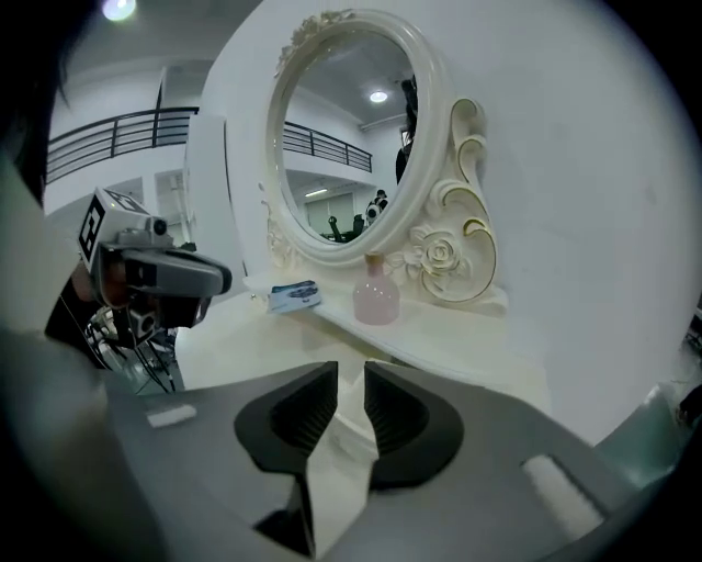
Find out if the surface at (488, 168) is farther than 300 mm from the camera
No
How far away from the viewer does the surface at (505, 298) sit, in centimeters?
Somewhere near 20.2 cm.
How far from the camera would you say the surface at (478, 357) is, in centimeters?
That's 16.3 cm.
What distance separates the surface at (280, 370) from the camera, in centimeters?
It's about 28.3 cm away.
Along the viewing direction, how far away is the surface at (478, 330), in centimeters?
I'd estimate 20.5 cm.
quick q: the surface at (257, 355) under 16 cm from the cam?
No
